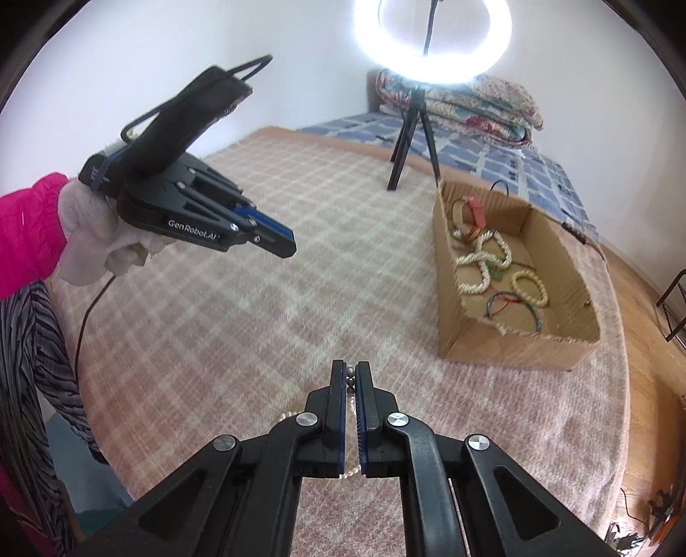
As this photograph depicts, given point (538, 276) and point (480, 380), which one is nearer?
point (480, 380)

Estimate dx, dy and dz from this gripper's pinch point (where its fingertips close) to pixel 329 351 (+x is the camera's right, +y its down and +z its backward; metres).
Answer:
(-0.014, 0.010, -0.097)

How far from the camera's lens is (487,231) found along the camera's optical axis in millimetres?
354

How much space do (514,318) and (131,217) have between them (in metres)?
0.335

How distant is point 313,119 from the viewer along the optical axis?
80.7 cm

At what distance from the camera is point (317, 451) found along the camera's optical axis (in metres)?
0.068

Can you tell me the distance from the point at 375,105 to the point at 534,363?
4.413 feet

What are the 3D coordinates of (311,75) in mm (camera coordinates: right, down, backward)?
(-113, -764, -662)

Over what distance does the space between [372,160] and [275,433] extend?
22.10 inches

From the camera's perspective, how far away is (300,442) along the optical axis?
0.069 meters

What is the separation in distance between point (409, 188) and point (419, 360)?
1.067ft

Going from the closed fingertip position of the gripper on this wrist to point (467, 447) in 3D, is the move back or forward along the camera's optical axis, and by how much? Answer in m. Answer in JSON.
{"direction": "back", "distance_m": 0.068}

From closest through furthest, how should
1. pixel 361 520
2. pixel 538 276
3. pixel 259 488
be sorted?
pixel 259 488 → pixel 361 520 → pixel 538 276

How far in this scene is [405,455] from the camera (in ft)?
0.209

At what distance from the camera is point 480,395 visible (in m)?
0.196

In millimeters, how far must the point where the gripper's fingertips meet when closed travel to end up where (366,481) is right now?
99

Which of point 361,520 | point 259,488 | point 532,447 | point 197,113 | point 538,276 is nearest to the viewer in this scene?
point 259,488

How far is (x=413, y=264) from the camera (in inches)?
11.73

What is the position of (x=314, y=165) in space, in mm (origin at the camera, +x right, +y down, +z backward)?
(-60, -267, -481)

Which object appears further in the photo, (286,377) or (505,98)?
(505,98)

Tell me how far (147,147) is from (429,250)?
30.9 cm

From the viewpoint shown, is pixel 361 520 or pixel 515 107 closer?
pixel 361 520

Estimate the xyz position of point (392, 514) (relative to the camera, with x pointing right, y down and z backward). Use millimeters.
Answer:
(34, 153, -138)

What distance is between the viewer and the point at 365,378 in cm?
10.5

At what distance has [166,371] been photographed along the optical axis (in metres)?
0.202

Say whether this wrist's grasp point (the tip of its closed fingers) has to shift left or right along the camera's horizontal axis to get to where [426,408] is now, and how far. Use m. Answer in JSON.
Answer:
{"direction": "right", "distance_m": 0.065}

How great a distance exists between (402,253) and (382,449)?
26.6 centimetres
